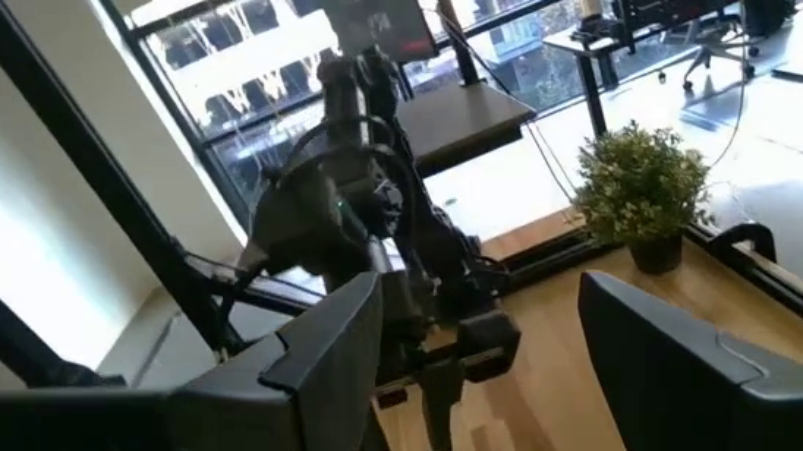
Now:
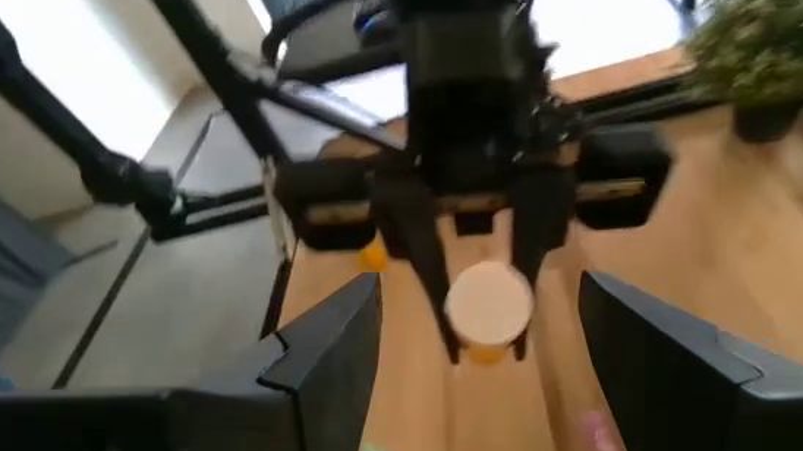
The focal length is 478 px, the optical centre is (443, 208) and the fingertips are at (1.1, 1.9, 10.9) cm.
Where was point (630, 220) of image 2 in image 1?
[499, 370]
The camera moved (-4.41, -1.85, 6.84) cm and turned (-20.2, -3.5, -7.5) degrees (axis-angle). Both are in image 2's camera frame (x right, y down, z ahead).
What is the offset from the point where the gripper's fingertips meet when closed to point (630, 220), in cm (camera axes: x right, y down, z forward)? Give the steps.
Match in image 1: (499, 370)
Lens distortion: small
With the camera's turn undone = (499, 370) rotated by (20.2, 3.5, 7.5) degrees = (515, 204)
Parallax in x = 515 - 630 = -115 px
Pixels from centre = 515 - 443 = 72 px
Depth = (focal length * move right - pixels from centre * move ahead) / parallax = (478 * (-4.41) - 72 * 6.84) / (-115) = (-2107.98 - 492.48) / (-115) = -2600.46 / (-115) = 22.6 cm
Right of the camera = (x - centre x) * depth / focal length = (630 - 443) * 22.6 / 478 = 8.8 cm
Down from the camera = (y - centre y) * depth / focal length = (220 - 208) * 22.6 / 478 = 0.6 cm
From the fingertips = (right, down, depth) - fingertips = (8.8, 0.6, 22.6) - (1.1, 1.9, 10.9) = (7.7, -1.3, 11.7) cm
Would the fingertips close on that exact spot? no
